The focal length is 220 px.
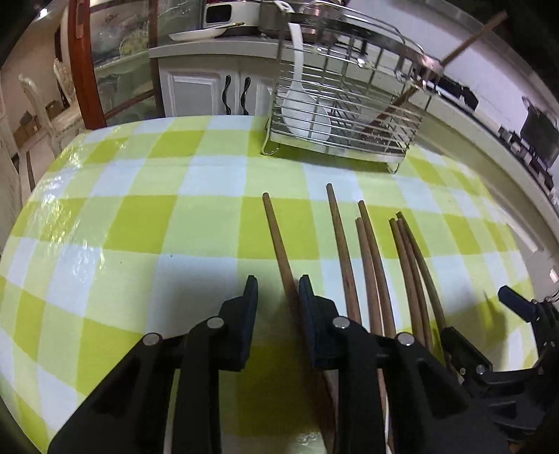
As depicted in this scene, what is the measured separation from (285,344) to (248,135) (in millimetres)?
217

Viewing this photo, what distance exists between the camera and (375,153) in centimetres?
19.1

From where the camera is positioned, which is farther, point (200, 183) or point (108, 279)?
point (200, 183)

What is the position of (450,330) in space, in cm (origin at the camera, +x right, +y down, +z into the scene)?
(12.4, 7.3, 10.6)

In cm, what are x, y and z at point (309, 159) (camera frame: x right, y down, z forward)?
(3.2, -7.4, 21.6)

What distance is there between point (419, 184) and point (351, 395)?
26.1 centimetres

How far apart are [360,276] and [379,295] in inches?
0.80

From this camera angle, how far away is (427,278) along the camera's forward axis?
0.145 m

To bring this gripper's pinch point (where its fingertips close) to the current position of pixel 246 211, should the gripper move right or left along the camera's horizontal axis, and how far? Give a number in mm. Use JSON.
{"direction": "left", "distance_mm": 25}

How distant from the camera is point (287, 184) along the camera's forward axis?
189mm

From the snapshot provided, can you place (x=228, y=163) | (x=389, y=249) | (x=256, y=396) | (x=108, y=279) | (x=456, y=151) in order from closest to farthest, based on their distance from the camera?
(x=256, y=396) < (x=108, y=279) < (x=389, y=249) < (x=228, y=163) < (x=456, y=151)

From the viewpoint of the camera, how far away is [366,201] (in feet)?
0.624

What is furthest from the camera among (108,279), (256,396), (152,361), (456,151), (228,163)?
(456,151)

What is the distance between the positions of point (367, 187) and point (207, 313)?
0.601ft

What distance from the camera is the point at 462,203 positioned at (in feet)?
0.736

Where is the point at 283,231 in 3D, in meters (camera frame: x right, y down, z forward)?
(0.004, 0.001, 0.158)

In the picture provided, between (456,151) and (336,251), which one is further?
(456,151)

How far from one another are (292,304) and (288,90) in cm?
17.3

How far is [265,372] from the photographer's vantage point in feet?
0.329

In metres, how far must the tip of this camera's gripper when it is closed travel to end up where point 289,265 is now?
0.017

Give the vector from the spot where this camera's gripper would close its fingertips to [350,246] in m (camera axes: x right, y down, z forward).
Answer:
(0.055, -0.022, 0.027)

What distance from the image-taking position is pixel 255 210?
167 mm

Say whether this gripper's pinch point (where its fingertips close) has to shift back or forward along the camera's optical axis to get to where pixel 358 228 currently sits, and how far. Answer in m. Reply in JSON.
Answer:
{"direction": "forward", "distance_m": 0.037}

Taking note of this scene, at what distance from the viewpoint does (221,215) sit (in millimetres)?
160

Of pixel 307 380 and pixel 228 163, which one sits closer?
pixel 307 380

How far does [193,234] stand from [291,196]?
0.086 m

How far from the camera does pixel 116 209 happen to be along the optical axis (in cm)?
15.1
